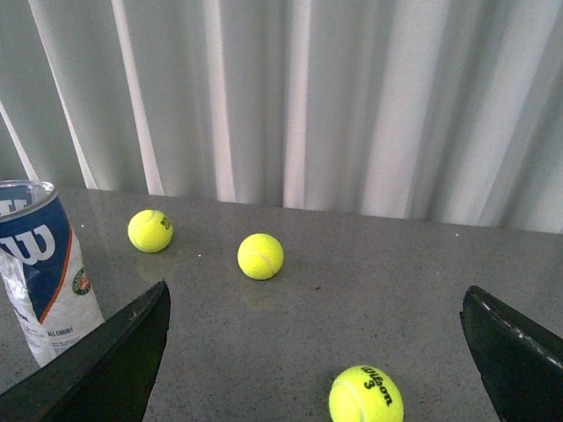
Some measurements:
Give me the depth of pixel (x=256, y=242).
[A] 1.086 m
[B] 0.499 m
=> B
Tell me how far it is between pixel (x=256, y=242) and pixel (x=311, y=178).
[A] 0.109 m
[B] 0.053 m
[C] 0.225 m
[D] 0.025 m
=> C
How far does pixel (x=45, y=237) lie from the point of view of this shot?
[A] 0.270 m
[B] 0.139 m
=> A
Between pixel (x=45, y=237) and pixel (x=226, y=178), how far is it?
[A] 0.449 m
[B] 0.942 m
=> A
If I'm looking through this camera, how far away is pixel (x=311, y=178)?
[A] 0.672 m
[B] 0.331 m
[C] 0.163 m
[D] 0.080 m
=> A
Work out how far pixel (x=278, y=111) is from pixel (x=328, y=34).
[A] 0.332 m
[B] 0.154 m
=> B
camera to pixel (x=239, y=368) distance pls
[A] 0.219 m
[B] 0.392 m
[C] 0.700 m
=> B
